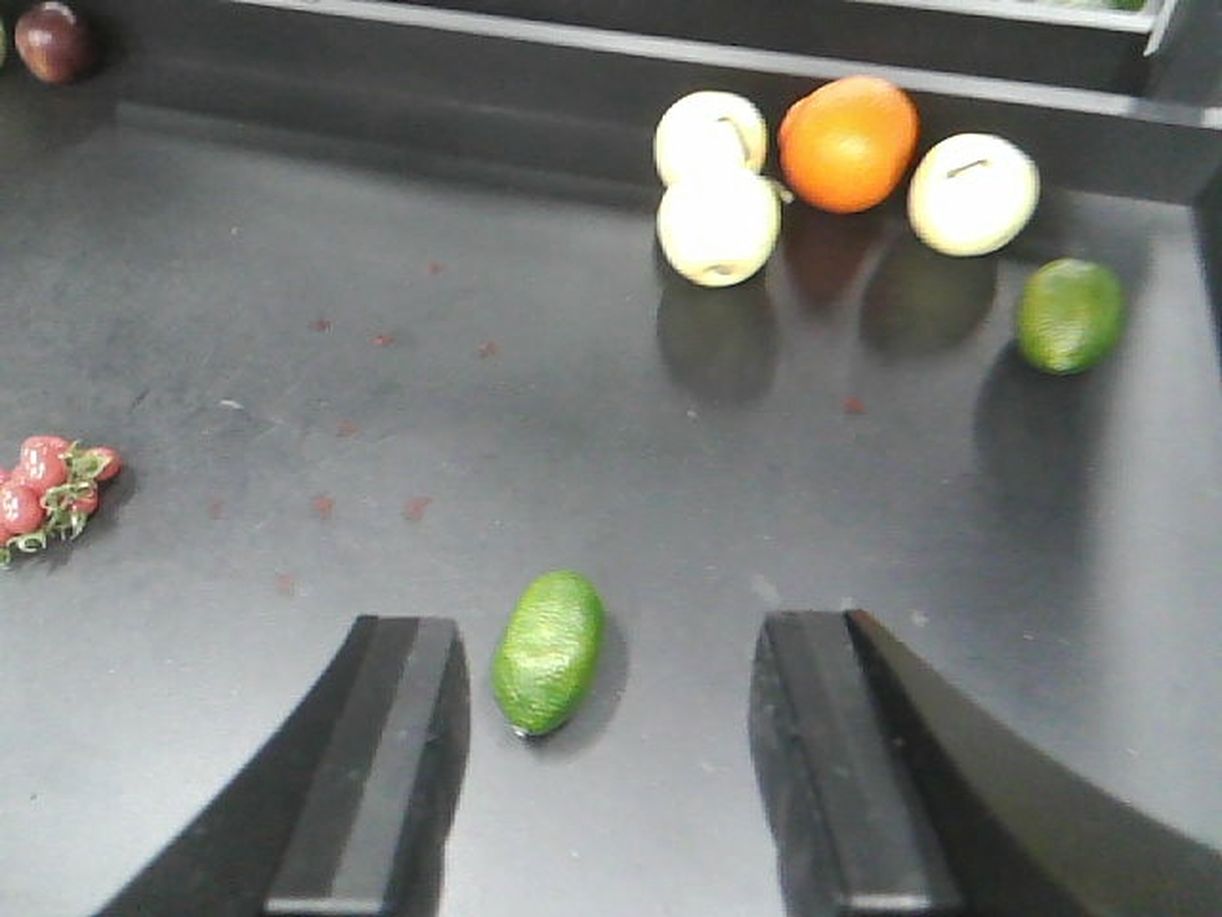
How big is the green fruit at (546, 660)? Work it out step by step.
Actual size ≈ 8.0 cm
Edge pixels: (516, 729), (583, 577)
Size in the image = sqrt((583 - 516)^2 + (729 - 577)^2) = 166 px
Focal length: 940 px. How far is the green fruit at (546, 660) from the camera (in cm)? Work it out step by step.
Depth = focal length * actual size / size in the image = 940 * 8.0 / 166 = 45.3 cm
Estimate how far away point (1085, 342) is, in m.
0.575
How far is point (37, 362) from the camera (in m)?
0.636
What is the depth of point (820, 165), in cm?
67.2
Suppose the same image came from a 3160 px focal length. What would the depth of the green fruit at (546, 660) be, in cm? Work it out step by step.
Depth = focal length * actual size / size in the image = 3160 * 8.0 / 166 = 152.3 cm
